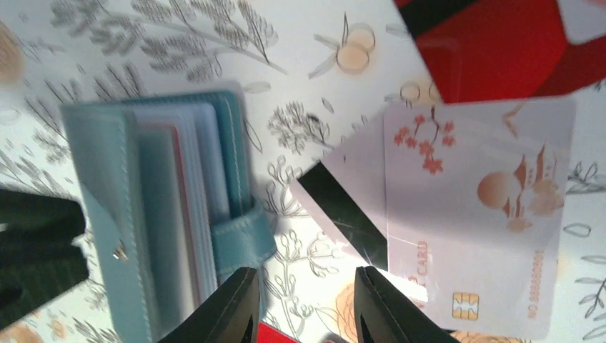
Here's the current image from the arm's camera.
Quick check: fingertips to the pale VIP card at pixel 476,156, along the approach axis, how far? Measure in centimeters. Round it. 2 cm
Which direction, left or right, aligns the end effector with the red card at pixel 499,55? right
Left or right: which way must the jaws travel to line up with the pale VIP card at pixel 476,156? right
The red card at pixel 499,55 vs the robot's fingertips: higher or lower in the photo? higher
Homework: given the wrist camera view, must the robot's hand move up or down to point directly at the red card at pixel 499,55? up
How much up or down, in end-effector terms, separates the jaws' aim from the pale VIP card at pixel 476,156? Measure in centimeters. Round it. up by 3 cm
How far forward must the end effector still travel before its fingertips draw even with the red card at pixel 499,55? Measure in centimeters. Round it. 3 cm
